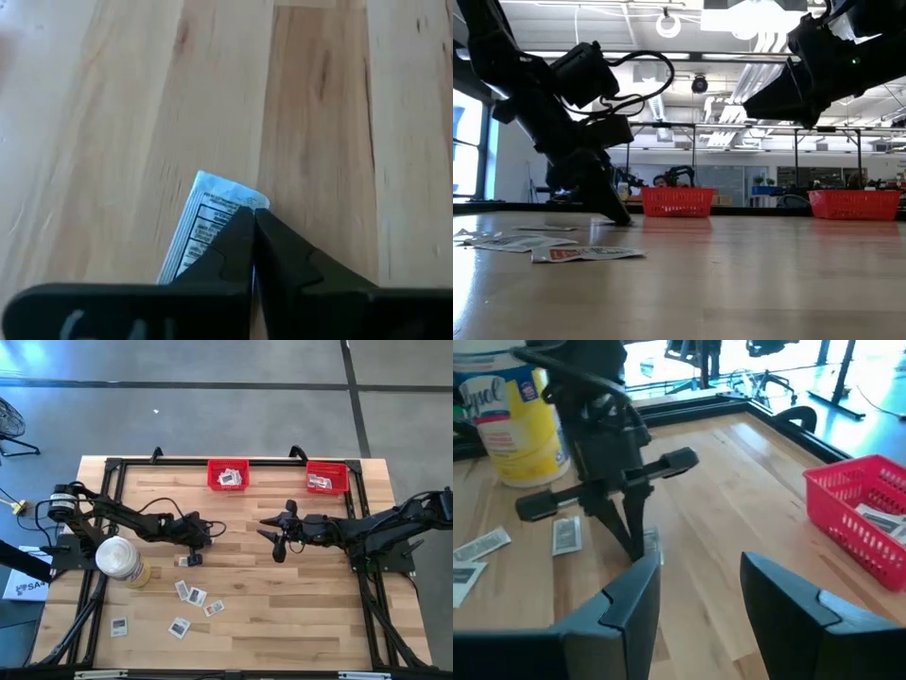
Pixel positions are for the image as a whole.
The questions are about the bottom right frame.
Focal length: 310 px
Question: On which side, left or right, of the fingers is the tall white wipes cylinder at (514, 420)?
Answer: Left

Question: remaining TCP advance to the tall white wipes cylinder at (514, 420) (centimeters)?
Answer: About 30.5 cm

